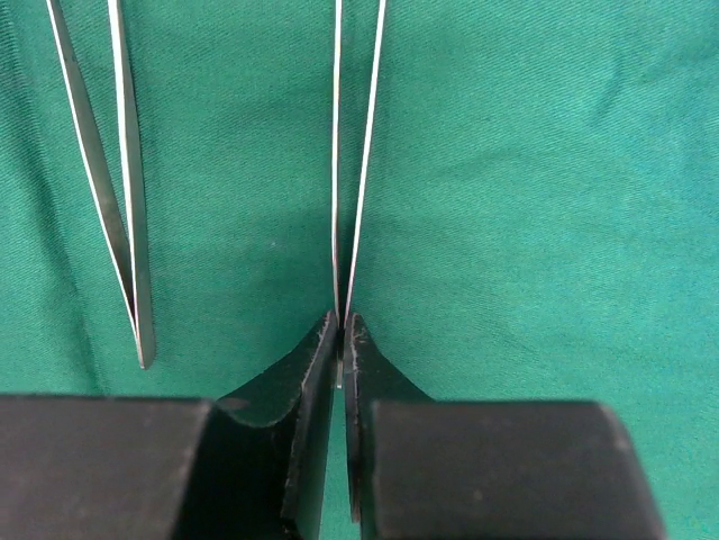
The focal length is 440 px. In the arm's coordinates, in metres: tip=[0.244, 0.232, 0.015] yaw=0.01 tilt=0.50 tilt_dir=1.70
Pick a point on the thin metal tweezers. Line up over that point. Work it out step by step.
Thin metal tweezers: pixel (128, 248)
Where the gripper would land: (341, 324)
Gap right in the image: about -0.068 m
Gap up in the image: about 0.027 m
Image right, in the arm's axes = (cos(yaw), sin(yaw)) = (cos(0.01), sin(0.01)) = (1.000, 0.010)
Image up, in the arm's axes = (-sin(yaw), cos(yaw)) = (-0.010, 1.000)
Move = gap right * image right + gap up * image up = -0.068 * (1.000, 0.010) + 0.027 * (-0.010, 1.000) = (-0.068, 0.026) m
Goal = tip + move = (0.244, 0.232) + (-0.068, 0.026) = (0.176, 0.258) m
Length of the move = sqrt((-0.068)^2 + 0.026^2) = 0.073 m
Lined up before moving (within 0.02 m)? 0.073 >= 0.02, so no
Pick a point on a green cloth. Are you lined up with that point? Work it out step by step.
Green cloth: pixel (540, 252)
Where the gripper would land: (341, 324)
Gap right in the image: about 0.062 m
Gap up in the image: about 0.028 m
Image right, in the arm's axes = (cos(yaw), sin(yaw)) = (cos(0.01), sin(0.01)) = (1.000, 0.010)
Image up, in the arm's axes = (-sin(yaw), cos(yaw)) = (-0.010, 1.000)
Move = gap right * image right + gap up * image up = 0.062 * (1.000, 0.010) + 0.028 * (-0.010, 1.000) = (0.062, 0.029) m
Goal = tip + move = (0.244, 0.232) + (0.062, 0.029) = (0.306, 0.261) m
Length of the move = sqrt(0.062^2 + 0.029^2) = 0.068 m
Lined up (within 0.02 m)? 0.068 >= 0.02, so no
